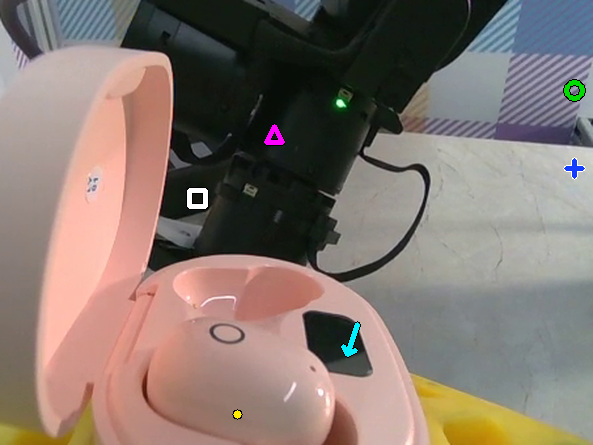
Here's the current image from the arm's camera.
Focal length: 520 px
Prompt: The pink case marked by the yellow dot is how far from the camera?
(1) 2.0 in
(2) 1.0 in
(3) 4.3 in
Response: 1

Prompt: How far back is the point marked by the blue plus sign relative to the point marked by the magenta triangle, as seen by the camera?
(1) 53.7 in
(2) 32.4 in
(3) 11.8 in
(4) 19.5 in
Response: 3

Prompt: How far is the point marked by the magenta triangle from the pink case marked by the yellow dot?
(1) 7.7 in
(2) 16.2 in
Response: 1

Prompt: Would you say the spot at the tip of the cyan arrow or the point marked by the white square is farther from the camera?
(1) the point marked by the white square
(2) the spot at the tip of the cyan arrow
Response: 1

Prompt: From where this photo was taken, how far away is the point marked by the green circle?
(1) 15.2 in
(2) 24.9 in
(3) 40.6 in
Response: 2

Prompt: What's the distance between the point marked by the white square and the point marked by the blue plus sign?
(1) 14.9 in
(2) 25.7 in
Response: 1

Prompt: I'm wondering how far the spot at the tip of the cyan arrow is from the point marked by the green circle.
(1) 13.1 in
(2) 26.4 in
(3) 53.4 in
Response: 2

